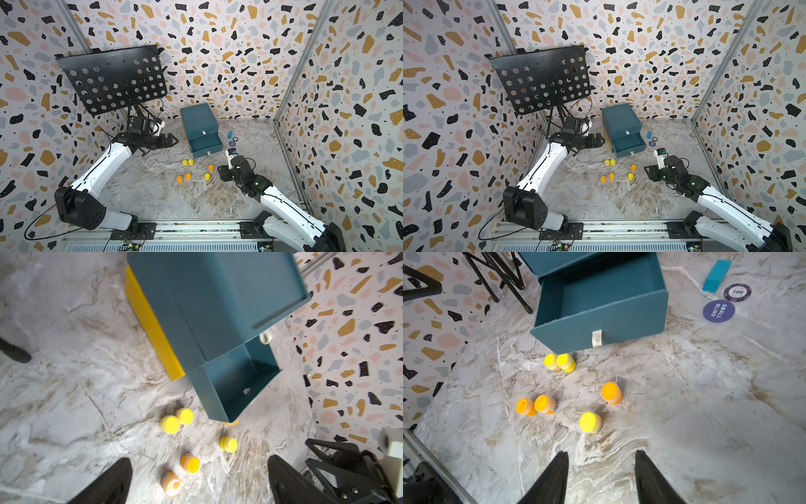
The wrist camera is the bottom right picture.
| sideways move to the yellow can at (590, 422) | Left 2 centimetres |
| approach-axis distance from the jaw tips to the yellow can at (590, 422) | 12 centimetres |
